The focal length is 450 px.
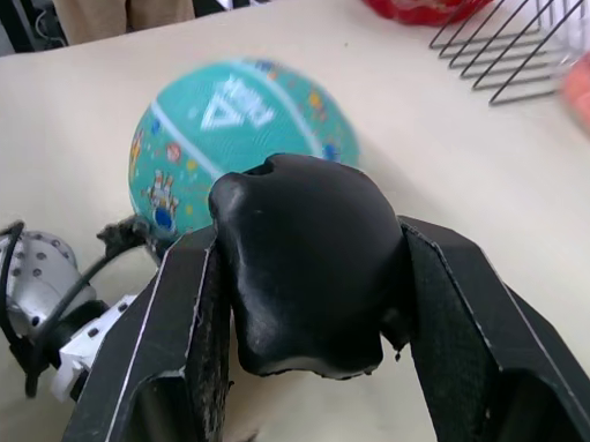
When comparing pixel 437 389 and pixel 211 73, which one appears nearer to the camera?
pixel 437 389

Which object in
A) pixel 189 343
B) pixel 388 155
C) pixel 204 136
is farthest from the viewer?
pixel 388 155

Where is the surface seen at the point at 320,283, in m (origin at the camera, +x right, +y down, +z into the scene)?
(0.004, 0.010, 0.076)

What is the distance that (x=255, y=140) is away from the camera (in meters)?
0.27

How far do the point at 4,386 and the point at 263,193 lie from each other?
336mm

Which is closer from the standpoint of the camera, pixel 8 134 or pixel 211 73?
pixel 211 73

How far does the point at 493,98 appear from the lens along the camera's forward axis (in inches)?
21.30

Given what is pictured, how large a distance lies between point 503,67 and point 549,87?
0.06m

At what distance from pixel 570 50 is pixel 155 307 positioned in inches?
27.72

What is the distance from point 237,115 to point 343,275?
0.696ft

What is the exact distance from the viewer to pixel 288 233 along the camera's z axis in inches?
3.07

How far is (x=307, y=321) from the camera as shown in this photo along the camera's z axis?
75 mm

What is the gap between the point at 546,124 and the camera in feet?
1.69

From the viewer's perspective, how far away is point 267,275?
0.07m

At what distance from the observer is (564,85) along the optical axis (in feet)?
1.71

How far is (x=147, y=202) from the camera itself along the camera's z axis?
0.29m

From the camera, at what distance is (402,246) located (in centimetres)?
8.5

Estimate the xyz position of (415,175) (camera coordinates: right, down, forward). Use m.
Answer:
(0.120, -0.045, 0.459)

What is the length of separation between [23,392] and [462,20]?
71.2 centimetres

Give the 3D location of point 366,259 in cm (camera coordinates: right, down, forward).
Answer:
(1.2, 0.7, 8.0)

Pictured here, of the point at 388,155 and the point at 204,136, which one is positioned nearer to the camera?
the point at 204,136

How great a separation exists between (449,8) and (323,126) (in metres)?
0.47

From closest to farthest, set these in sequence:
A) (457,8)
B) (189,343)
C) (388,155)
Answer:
(189,343)
(388,155)
(457,8)
